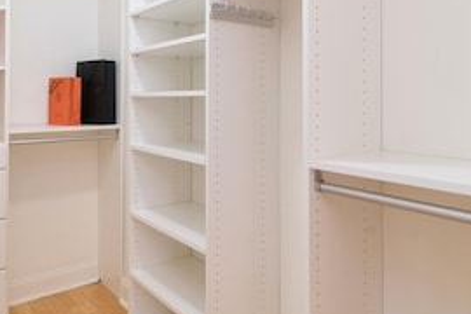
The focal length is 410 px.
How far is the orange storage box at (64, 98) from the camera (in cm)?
244.7
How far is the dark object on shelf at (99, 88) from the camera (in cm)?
245.9
